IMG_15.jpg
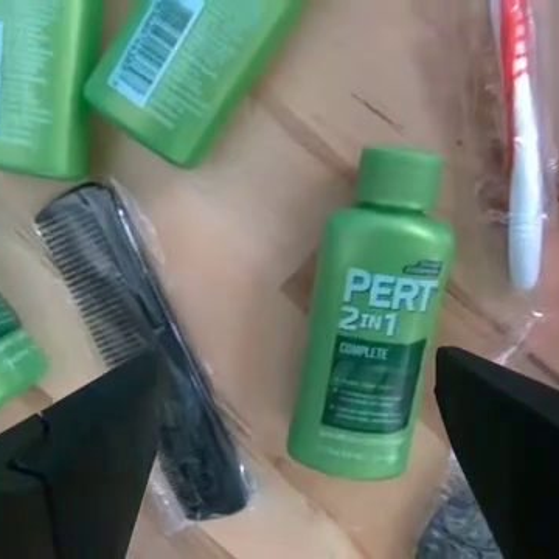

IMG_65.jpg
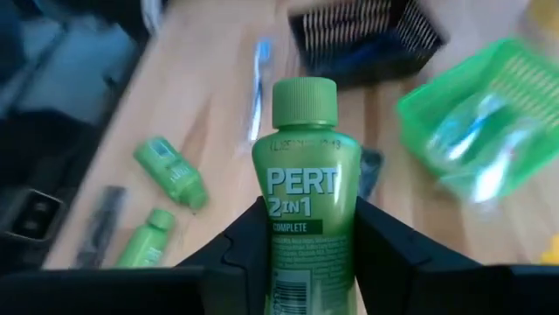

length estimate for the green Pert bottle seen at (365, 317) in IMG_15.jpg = 9.7 cm
